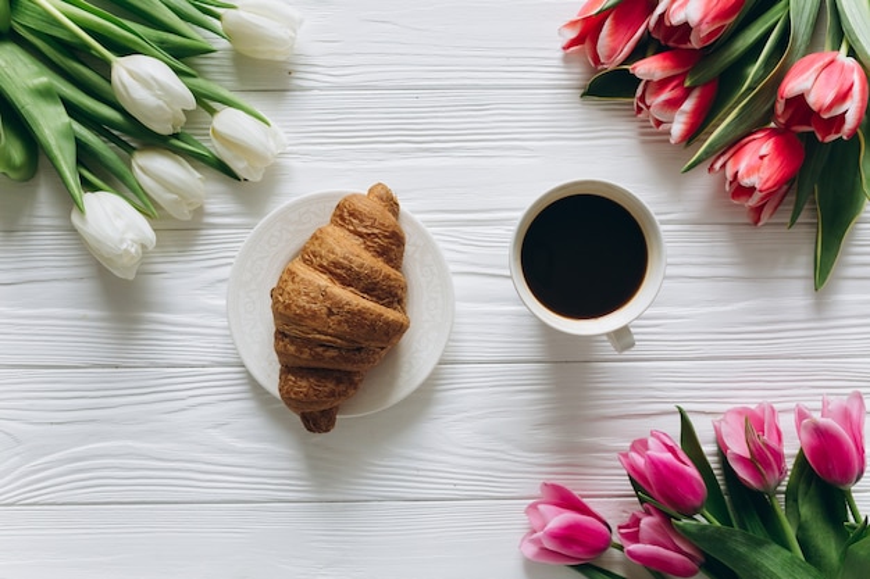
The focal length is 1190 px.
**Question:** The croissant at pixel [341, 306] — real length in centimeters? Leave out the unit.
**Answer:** 14.8

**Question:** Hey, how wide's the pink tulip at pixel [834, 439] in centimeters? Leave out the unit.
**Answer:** 3.7

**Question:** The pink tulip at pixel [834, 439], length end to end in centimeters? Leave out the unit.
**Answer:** 5.5

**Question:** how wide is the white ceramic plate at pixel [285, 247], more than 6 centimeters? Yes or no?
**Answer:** Yes.

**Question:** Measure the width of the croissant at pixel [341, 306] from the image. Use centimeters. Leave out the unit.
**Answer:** 8.0

